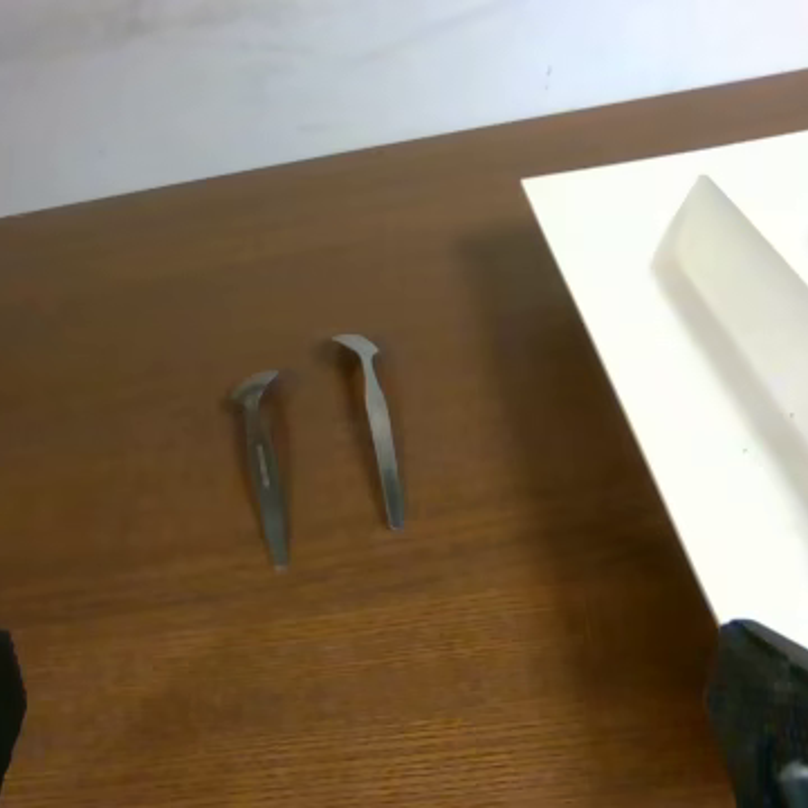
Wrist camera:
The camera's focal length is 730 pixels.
Operator: how far is the dull metal spoon at <351, 340> off the gripper centerline, left or right? Report lengths in millimeters.
Robot: left 11 millimeters
Operator: Determine the axial distance between the fingertips and the dull metal spoon at <351, 340>.
Options: 294 millimeters | 135 millimeters
Robot: 294 millimeters
